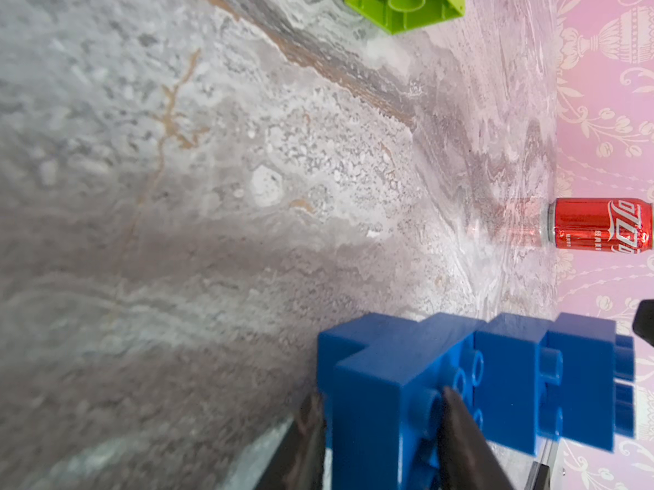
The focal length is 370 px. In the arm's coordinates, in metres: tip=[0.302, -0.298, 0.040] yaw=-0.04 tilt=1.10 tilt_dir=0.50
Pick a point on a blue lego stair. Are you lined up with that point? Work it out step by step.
Blue lego stair: pixel (511, 377)
Spot straight below the gripper: (383, 407)
Offset right in the image ≈ 0.036 m
Offset up in the image ≈ -0.002 m
Image right, in the arm's axes = (cos(yaw), sin(yaw)) = (cos(-0.04), sin(-0.04)) = (0.999, -0.040)
Image up, in the arm's axes = (-sin(yaw), cos(yaw)) = (0.040, 0.999)
Move = offset right · image right + offset up · image up = 0.036 · (0.999, -0.040) + (-0.002) · (0.040, 0.999) = (0.036, -0.003) m
Goal = tip + move = (0.302, -0.298) + (0.036, -0.003) = (0.338, -0.301) m
Length of the move = √(0.036² + (-0.003)²) = 0.036 m
Lined up (within 0.02 m)? 0.036 ≥ 0.02, so no
